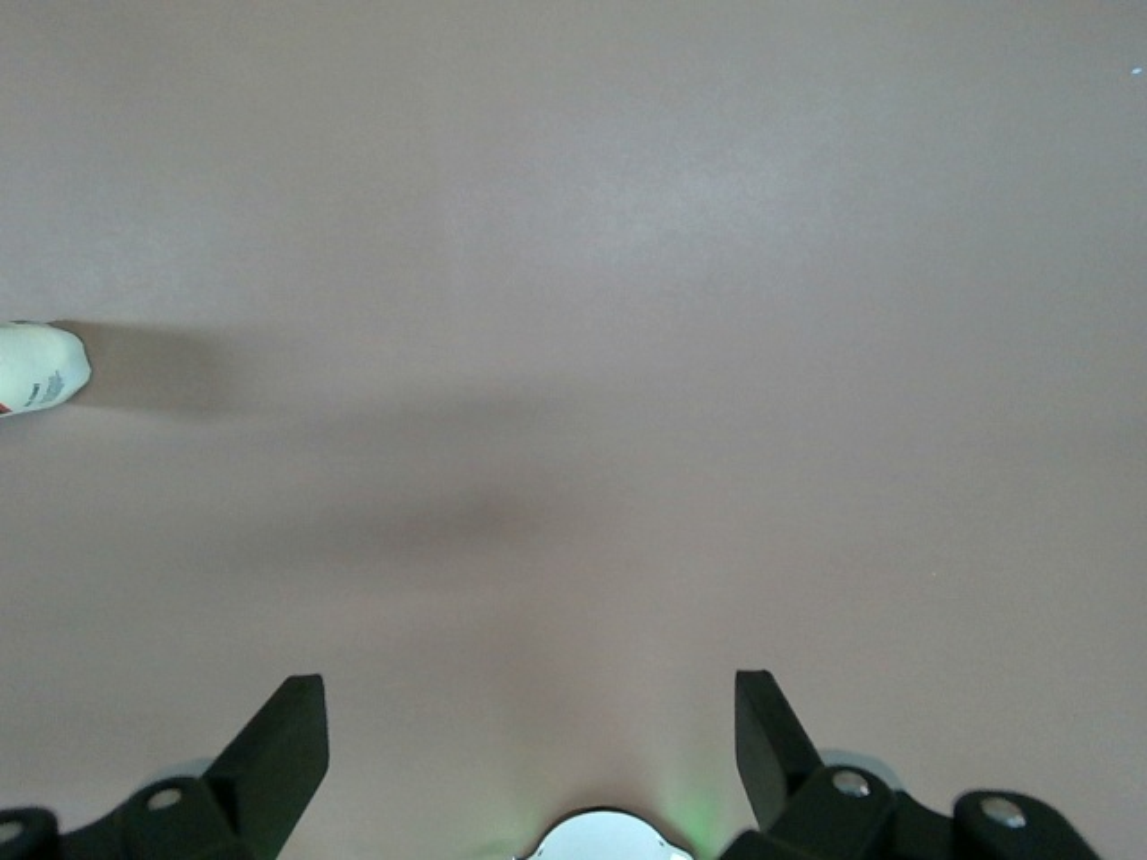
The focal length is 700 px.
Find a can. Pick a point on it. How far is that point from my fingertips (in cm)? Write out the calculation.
Where the fingertips would meet: pixel (532, 685), depth ≈ 16.4 cm
Can: pixel (36, 369), depth ≈ 54.6 cm
Ahead = object depth − fingertip depth = 54.6 − 16.4 = 38.2 cm
Right of the fingertips ≈ -41.9 cm
Down from the fingertips ≈ -11.0 cm
Straight-line distance = √(ahead² + right² + down²) = √(38.2² + (-41.9)² + (-11.0)²) = 57.8 cm
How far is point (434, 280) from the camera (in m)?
0.602
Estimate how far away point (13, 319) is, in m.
0.608
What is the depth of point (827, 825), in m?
0.096
